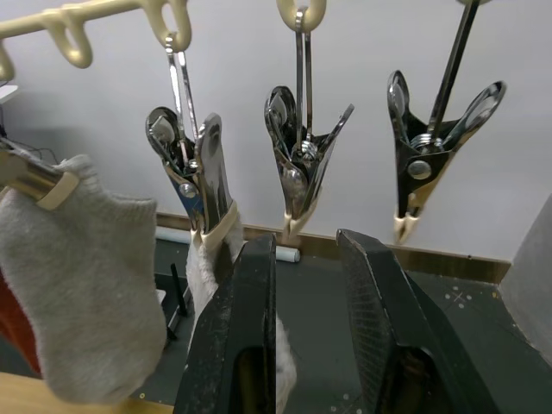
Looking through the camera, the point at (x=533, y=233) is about 85.3 cm away.
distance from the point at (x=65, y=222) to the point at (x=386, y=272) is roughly 18.9 cm
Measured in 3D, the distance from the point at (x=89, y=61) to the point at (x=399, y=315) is 16.2 cm.
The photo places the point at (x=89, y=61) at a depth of 15.0 cm.
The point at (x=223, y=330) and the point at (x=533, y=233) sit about 103.1 cm from each other.
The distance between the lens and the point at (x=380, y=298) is 6.7 cm.
